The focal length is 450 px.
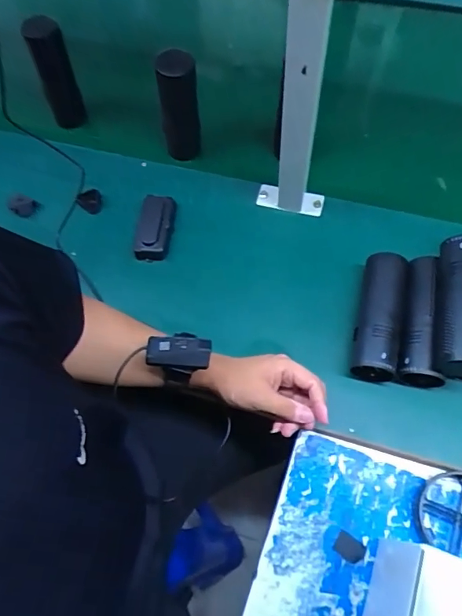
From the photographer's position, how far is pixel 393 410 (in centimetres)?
57.4

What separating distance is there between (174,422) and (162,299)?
0.589 ft

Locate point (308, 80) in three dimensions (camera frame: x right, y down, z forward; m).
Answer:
(0.083, -0.245, 0.488)

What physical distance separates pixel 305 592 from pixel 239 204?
525mm

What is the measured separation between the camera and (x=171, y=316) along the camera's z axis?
66.0 centimetres

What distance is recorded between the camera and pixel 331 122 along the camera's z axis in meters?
0.748

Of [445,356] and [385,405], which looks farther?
[385,405]

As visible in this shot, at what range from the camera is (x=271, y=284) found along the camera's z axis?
669mm

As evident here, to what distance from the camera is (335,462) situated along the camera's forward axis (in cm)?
55.7

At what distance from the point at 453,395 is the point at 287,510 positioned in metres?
0.254

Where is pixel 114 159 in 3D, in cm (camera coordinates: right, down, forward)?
(-19.3, -24.6, 74.8)

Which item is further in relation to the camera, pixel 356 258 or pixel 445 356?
pixel 356 258

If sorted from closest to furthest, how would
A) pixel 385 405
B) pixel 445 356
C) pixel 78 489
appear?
pixel 78 489 < pixel 445 356 < pixel 385 405

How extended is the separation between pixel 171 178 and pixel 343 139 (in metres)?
0.305

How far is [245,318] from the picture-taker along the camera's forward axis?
64.9cm

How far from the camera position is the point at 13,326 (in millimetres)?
315

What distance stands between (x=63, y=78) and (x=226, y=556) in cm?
106.3

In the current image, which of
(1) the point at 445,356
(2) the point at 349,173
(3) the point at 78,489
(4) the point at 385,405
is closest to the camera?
(3) the point at 78,489

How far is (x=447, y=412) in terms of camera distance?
56.7 centimetres

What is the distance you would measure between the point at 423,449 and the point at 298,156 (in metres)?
0.408

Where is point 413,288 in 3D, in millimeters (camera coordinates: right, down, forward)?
(233, -25, 578)

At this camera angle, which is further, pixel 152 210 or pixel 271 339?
pixel 152 210

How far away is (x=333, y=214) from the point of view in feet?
2.237
